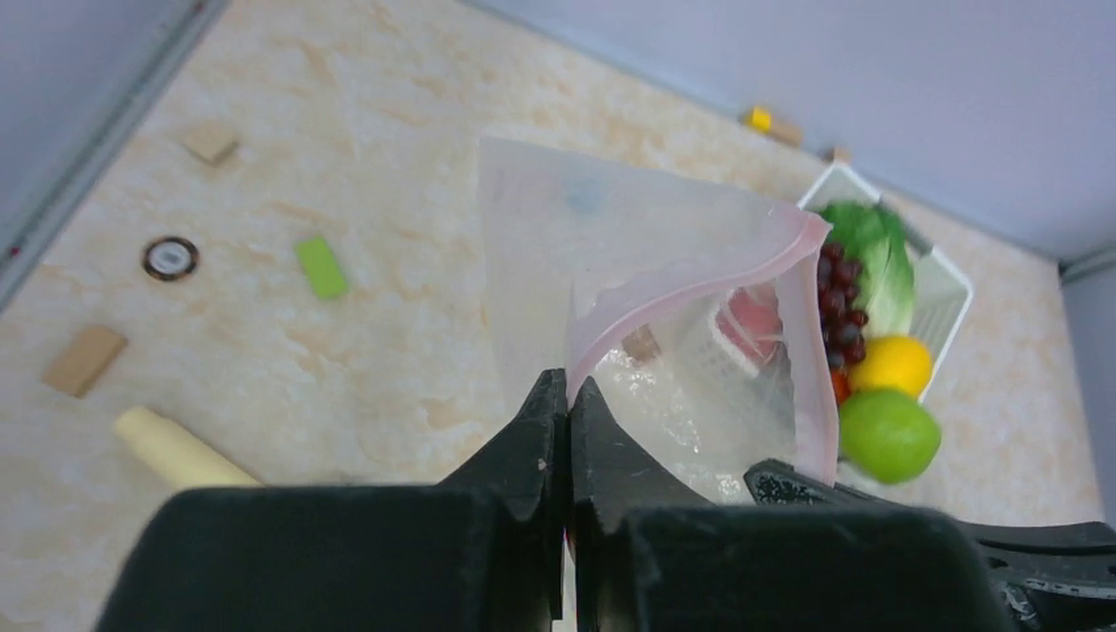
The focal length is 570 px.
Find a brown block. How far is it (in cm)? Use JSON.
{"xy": [71, 375], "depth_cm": 39.9}
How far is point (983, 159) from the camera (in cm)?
72.4
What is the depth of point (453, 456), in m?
0.470
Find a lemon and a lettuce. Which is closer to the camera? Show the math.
Lemon: at (896, 368), depth ≈ 50.1 cm
Lettuce: at (870, 236), depth ≈ 56.9 cm
Depths: 50.1 < 56.9
Answer: lemon
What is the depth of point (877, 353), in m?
0.511
